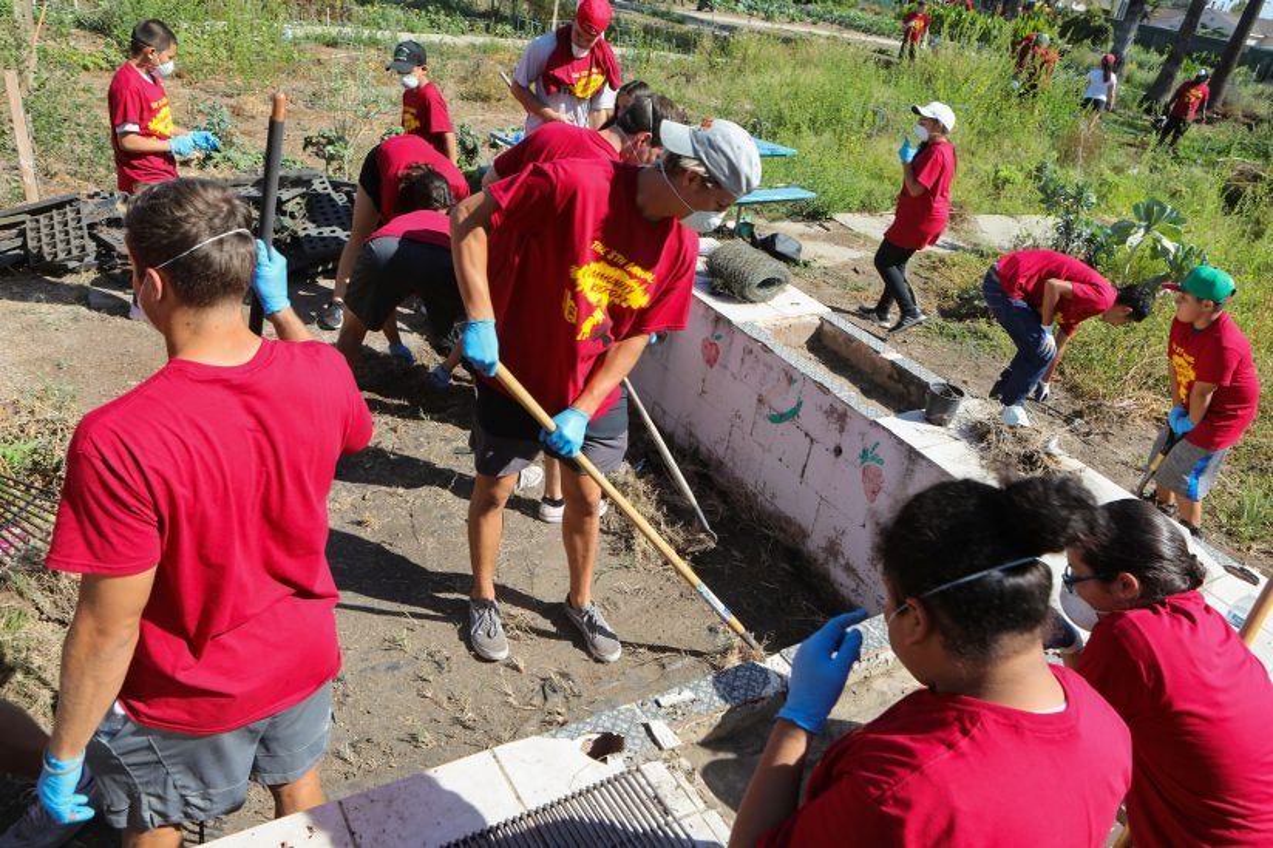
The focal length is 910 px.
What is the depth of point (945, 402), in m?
4.062
